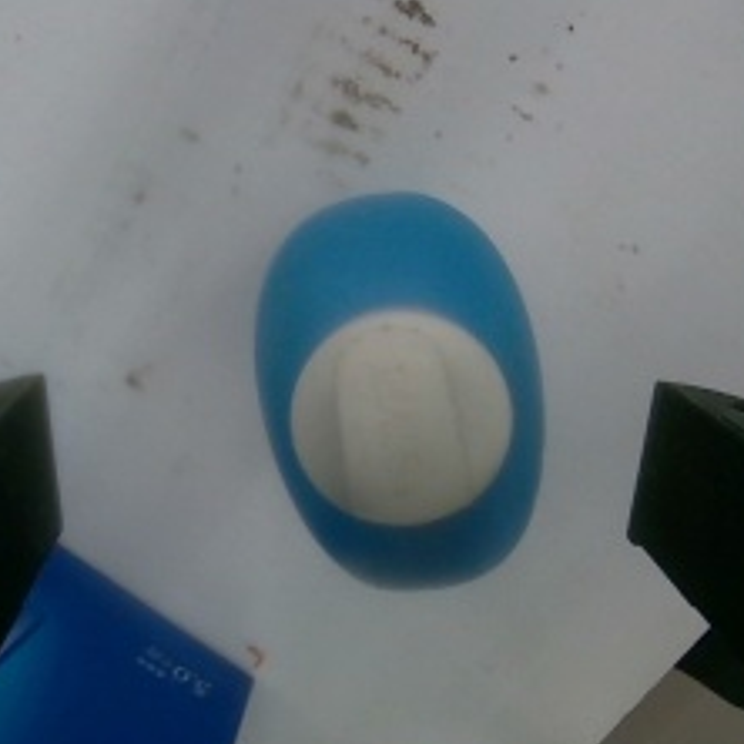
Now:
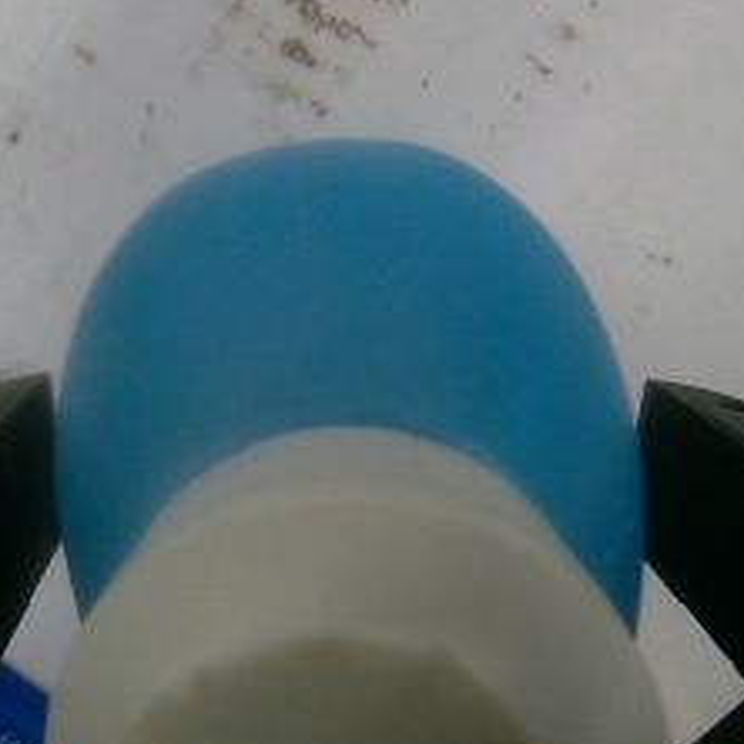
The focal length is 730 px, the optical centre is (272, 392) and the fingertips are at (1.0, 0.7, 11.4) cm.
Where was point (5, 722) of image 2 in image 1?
[147, 638]
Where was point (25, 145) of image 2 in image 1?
[147, 203]
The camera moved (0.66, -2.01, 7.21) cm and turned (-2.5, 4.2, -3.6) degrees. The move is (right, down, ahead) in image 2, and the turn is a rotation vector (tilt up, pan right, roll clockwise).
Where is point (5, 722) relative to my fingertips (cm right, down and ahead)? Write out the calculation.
Match in image 1: (147, 638)
Lens distortion: small
Without the rotation = (147, 638) rotated by (2.5, -4.2, 3.6) degrees = (79, 597)
Shift in y = 597 - 722 = -125 px
Pixels from centre = 597 - 392 = 205 px
Depth = (focal length * move down - pixels from centre * move ahead) / shift = (730 * (-2.01) - 205 * 7.21) / (-125) = (-1467.3 - 1478.05) / (-125) = -2945.35 / (-125) = 23.6 cm
Right of the camera = (x - centre x) * depth / focal length = (5 - 272) * 23.6 / 730 = -8.6 cm
Down from the camera = (y - centre y) * depth / focal length = (722 - 392) * 23.6 / 730 = 10.7 cm
Offset = (right, down, depth) - fingertips = (-8.6, 10.7, 23.6) - (1.0, 0.7, 11.4) = (-9.6, 10.0, 12.2) cm
Would closing now pinch that exact spot? no
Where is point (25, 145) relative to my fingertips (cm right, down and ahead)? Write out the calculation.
Match in image 1: (147, 203)
Lens distortion: small
Without the rotation = (147, 203) rotated by (2.5, -4.2, 3.6) degrees = (103, 156)
Shift in x = 103 - 25 = 78 px
Pixels from centre = 103 - 272 = -169 px
Depth = (focal length * move right - pixels from centre * move ahead) / shift = (730 * 0.66 - (-169) * 7.21) / 78 = (481.8 - (-1218.49)) / 78 = 1700.29 / 78 = 21.8 cm
Right of the camera = (x - centre x) * depth / focal length = (25 - 272) * 21.8 / 730 = -7.4 cm
Down from the camera = (y - centre y) * depth / focal length = (145 - 392) * 21.8 / 730 = -7.4 cm
Offset = (right, down, depth) - fingertips = (-7.4, -7.4, 21.8) - (1.0, 0.7, 11.4) = (-8.4, -8.1, 10.4) cm
Would closing now pinch that exact spot? no
